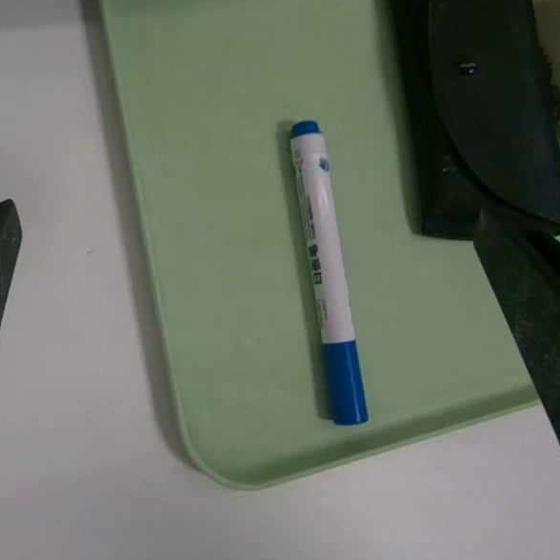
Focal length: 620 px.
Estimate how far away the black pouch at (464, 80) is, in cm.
30.8
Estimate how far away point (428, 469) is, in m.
0.305
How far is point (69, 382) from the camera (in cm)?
26.6
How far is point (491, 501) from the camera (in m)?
0.311
